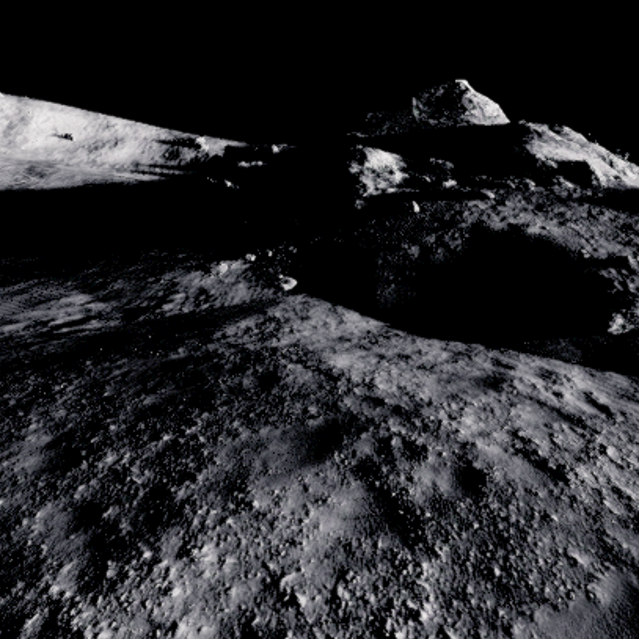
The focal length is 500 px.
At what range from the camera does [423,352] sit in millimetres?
11372

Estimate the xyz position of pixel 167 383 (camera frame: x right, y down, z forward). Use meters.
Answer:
(-2.48, 1.13, 8.66)

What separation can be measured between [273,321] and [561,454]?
28.5ft

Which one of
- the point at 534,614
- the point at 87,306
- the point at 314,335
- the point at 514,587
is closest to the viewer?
the point at 534,614

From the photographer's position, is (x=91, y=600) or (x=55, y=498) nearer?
(x=91, y=600)

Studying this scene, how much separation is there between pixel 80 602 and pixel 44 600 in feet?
0.92

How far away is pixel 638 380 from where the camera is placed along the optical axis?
9.70 m

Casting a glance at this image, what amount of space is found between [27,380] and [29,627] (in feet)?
19.1

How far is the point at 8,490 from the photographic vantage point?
5638 mm

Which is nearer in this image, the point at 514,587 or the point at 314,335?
the point at 514,587

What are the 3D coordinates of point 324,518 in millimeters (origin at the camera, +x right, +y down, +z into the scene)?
(57, 2072, 4980)

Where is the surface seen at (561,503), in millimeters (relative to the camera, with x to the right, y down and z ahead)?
(2726, 2067, 5151)

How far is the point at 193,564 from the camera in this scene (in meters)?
4.39

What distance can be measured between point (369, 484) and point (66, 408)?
4.79m

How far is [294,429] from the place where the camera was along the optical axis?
6.82 metres

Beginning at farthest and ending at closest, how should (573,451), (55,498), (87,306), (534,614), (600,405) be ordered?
(87,306) > (600,405) > (573,451) > (55,498) > (534,614)

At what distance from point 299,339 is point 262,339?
838 mm

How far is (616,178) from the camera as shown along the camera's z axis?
3394cm

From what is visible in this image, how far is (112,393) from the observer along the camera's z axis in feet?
27.2

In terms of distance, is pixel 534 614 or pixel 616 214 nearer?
pixel 534 614

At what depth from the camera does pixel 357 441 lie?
20.9 ft

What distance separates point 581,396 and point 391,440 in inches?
178

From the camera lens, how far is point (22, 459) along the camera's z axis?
629cm
